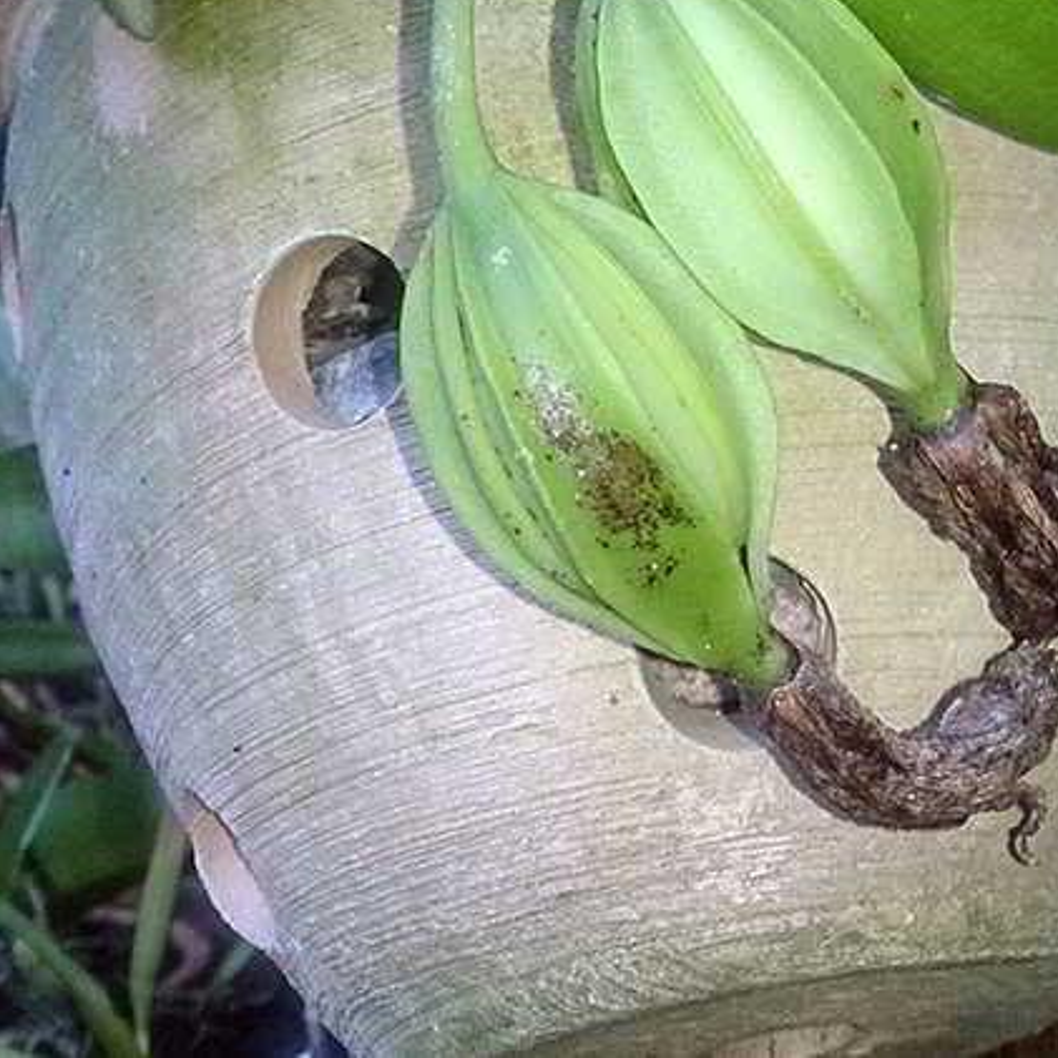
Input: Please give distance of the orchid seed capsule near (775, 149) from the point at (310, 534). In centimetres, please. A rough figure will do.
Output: 6
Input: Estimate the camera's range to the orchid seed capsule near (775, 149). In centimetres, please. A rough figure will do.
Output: 27
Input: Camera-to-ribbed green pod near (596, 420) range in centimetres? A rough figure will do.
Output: 26
